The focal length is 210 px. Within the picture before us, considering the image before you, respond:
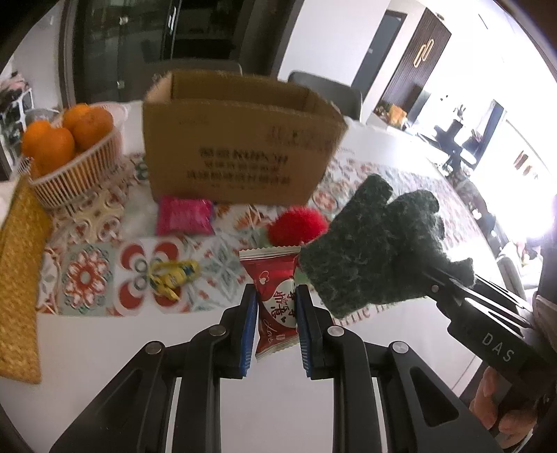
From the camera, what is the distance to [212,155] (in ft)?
0.726

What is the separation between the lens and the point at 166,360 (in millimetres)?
64

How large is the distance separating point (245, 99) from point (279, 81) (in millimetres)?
63

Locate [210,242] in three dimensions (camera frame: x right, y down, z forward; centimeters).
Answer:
(-8.2, 0.7, 25.9)

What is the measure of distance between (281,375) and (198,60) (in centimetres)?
74.8

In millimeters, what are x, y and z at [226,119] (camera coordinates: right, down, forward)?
(-50, -118, 187)

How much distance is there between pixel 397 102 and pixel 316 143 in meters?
3.158

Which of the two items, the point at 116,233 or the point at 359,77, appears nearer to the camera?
the point at 116,233

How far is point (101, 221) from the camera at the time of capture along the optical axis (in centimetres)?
22.7

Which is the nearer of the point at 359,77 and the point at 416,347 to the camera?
the point at 416,347

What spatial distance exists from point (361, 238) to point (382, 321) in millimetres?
191

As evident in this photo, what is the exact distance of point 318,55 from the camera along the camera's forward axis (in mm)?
1055

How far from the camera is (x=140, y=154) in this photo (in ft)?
1.037

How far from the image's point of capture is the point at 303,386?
189 millimetres

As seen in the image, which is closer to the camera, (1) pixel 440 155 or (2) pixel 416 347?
(2) pixel 416 347

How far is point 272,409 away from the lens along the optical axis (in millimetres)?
167

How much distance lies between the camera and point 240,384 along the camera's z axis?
177mm

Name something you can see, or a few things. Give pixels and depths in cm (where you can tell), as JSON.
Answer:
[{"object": "red snack packet", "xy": [274, 296], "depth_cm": 11.1}, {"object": "yellow woven mat", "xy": [17, 278]}, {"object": "open cardboard box", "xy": [240, 139], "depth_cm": 21.1}, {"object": "red pompom", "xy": [298, 224], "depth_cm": 23.0}, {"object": "pink packet", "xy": [184, 216], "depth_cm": 24.3}, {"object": "yellow wrapped candy", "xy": [171, 276], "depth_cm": 19.8}]
